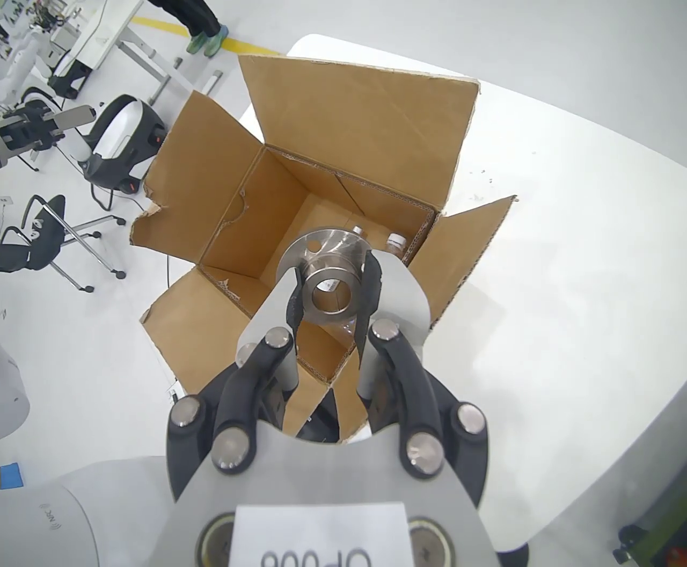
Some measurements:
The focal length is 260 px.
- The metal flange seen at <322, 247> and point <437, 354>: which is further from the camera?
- point <437, 354>
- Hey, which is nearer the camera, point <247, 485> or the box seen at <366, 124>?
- point <247, 485>
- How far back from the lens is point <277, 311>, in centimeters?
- ~9.9 cm
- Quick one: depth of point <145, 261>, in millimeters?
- ~1758 mm
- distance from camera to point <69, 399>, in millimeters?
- ~1853 mm
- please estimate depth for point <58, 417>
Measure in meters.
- ~1.874 m
